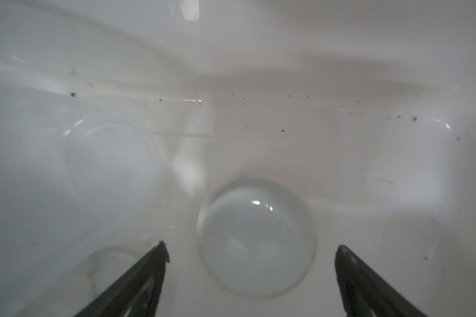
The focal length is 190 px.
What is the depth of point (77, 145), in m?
0.119
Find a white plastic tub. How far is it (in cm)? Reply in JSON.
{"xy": [365, 147], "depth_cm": 11.7}
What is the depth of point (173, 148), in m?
0.119
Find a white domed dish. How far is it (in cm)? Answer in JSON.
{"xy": [257, 233], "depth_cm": 12.5}
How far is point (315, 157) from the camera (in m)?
0.118
